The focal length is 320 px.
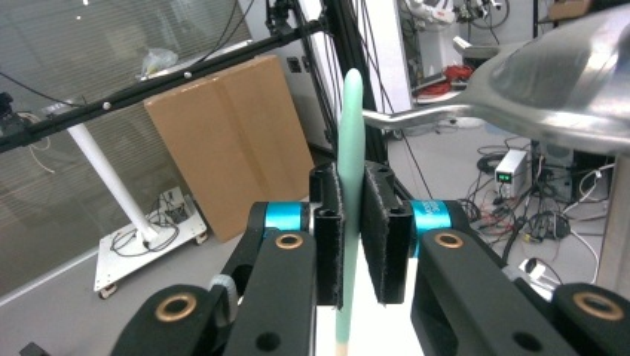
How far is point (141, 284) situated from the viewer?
5.952 feet

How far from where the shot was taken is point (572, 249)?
4.040 feet

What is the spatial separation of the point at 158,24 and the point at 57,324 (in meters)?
1.834

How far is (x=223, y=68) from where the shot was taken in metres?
1.061

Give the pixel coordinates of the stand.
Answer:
(549,82)

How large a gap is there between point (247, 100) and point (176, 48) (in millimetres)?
780

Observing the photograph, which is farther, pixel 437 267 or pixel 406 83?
pixel 406 83

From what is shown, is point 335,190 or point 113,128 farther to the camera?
point 113,128

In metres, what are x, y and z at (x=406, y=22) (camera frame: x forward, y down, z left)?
(2.645, -1.273, -0.750)

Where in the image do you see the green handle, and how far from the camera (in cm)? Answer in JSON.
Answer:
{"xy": [351, 178], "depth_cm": 9.9}

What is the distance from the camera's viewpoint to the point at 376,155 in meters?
1.429

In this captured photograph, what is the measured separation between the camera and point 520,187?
1.513 metres

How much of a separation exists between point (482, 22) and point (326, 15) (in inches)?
95.35

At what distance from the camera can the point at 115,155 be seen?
7.018ft

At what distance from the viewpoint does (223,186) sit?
184.9 centimetres

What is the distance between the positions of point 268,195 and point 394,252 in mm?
1940

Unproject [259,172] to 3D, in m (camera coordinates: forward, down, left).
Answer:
(1.925, -0.027, 0.333)

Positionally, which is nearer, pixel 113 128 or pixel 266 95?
pixel 266 95

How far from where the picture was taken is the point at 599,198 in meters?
1.376
